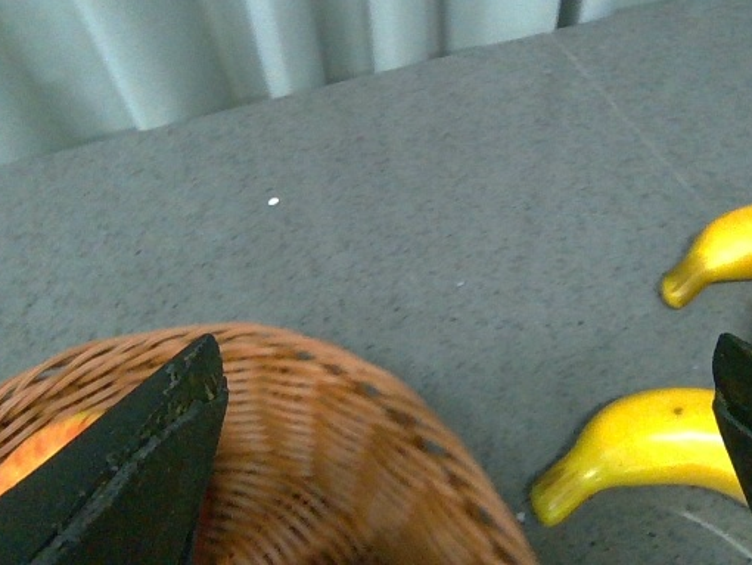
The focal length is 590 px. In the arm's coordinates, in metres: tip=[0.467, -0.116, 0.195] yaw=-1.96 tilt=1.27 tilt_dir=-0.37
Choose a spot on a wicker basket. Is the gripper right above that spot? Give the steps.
Wicker basket: at (336, 468)
Spot straight below the gripper: (444, 539)
Error right in the picture ~ -0.041 m
Error up in the picture ~ 0.031 m
Picture right, in the arm's axes = (cos(yaw), sin(yaw)) = (cos(-1.96), sin(-1.96)) = (-0.379, -0.925)
Picture up, in the arm's axes = (-sin(yaw), cos(yaw)) = (0.925, -0.379)
Move = error right * picture right + error up * picture up = -0.041 * (-0.379, -0.925) + 0.031 * (0.925, -0.379) = (0.044, 0.026) m
Goal = tip + move = (0.467, -0.116) + (0.044, 0.026) = (0.511, -0.090) m
Distance to move = sqrt(0.044**2 + 0.026**2) = 0.051 m
Lined up (within 0.02 m)? 0.051 >= 0.02, so no
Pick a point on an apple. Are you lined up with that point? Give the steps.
Apple: at (47, 440)
Spot straight below the gripper: (444, 539)
Error right in the picture ~ -0.131 m
Error up in the picture ~ 0.023 m
Picture right, in the arm's axes = (cos(yaw), sin(yaw)) = (cos(-1.96), sin(-1.96)) = (-0.379, -0.925)
Picture up, in the arm's axes = (-sin(yaw), cos(yaw)) = (0.925, -0.379)
Move = error right * picture right + error up * picture up = -0.131 * (-0.379, -0.925) + 0.023 * (0.925, -0.379) = (0.071, 0.112) m
Goal = tip + move = (0.467, -0.116) + (0.071, 0.112) = (0.538, -0.004) m
Distance to move = sqrt(0.071**2 + 0.112**2) = 0.133 m
Lined up (within 0.02 m)? 0.133 >= 0.02, so no
